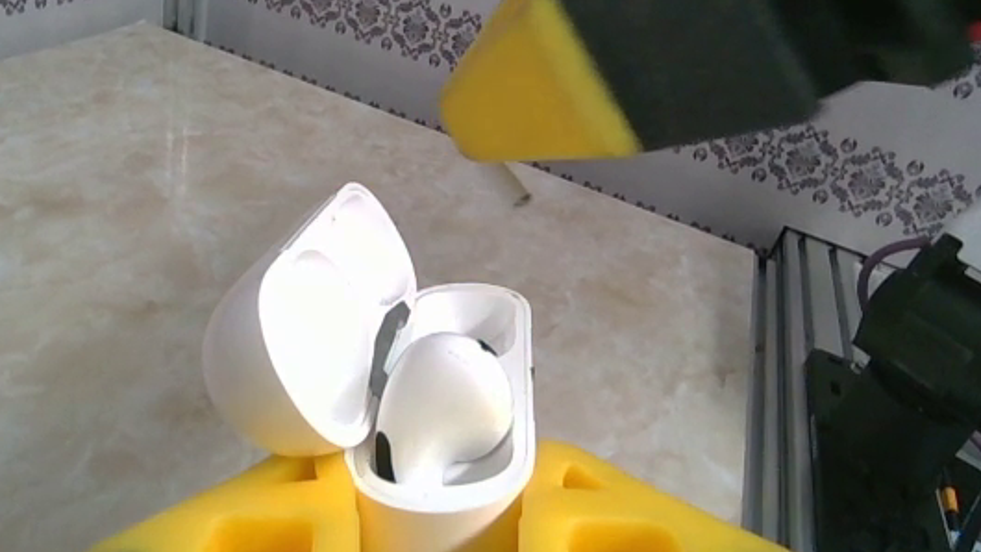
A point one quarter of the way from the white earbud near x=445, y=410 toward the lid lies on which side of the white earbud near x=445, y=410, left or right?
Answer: Left.
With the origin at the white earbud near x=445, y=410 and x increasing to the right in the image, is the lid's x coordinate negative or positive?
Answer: Negative.
